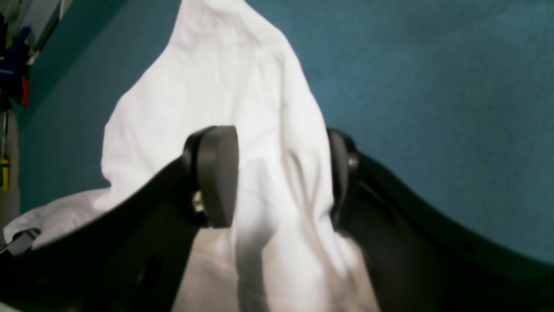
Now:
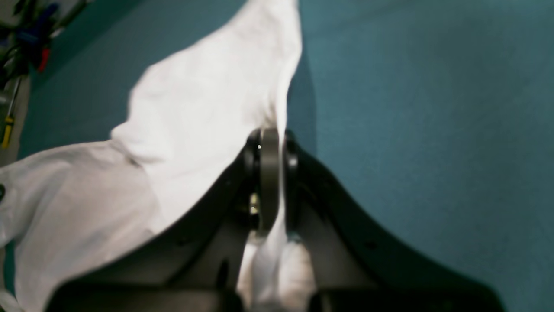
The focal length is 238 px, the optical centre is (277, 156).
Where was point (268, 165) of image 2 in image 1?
moved
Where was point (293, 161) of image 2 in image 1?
on the gripper
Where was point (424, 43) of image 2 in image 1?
out of view
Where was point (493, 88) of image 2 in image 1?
out of view
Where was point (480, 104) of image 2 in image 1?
out of view
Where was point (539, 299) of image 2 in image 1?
out of view
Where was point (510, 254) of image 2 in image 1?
out of view
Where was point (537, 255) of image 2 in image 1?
out of view
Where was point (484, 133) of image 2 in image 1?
out of view
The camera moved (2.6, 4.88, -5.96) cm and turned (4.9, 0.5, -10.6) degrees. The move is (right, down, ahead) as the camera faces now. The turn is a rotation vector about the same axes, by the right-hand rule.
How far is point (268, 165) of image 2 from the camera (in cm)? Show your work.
In image 1: it moved, so can't triangulate
Estimated depth ≈ 9.3 cm
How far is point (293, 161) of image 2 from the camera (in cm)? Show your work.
In image 1: it moves with the camera, so can't triangulate
Estimated depth ≈ 9.3 cm
